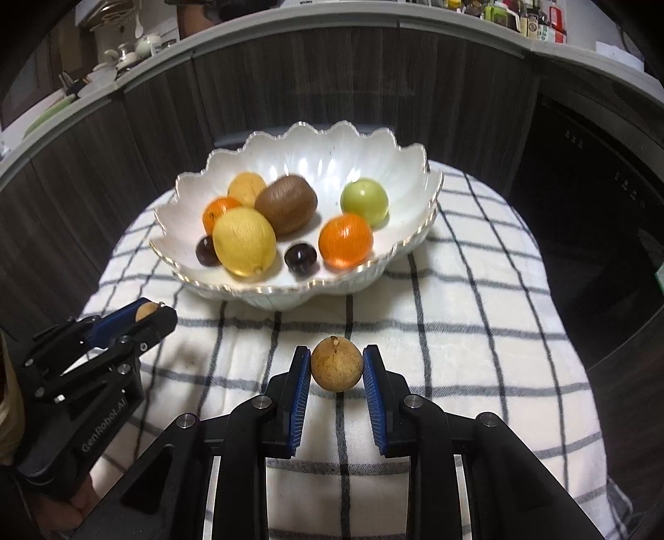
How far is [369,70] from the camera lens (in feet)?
1.613

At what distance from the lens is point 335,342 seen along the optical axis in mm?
119

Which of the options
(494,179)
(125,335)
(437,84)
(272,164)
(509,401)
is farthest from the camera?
(494,179)

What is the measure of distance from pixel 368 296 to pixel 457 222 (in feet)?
0.498

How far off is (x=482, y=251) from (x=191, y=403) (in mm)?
305

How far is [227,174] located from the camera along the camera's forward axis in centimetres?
29.3

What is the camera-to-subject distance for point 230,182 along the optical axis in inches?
11.65

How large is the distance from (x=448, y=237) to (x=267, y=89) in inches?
26.56

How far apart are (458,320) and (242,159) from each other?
32.1cm

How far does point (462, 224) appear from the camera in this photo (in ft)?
0.873

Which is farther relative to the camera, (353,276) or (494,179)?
(494,179)

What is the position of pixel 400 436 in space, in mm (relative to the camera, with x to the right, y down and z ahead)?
(19, 44, 64)

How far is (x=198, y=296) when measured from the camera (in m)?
0.223

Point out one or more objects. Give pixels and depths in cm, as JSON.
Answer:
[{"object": "white scalloped gold-rimmed bowl", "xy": [299, 137], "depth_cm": 31.3}, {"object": "white black-checked cloth", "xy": [457, 332], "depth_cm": 18.7}, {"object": "yellow lemon", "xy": [244, 241], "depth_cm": 19.0}]

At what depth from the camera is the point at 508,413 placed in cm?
14.0

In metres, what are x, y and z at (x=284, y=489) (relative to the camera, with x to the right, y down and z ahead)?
(-0.033, 0.129, 0.123)

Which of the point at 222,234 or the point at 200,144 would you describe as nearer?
the point at 222,234

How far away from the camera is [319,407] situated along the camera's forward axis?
6.30 inches
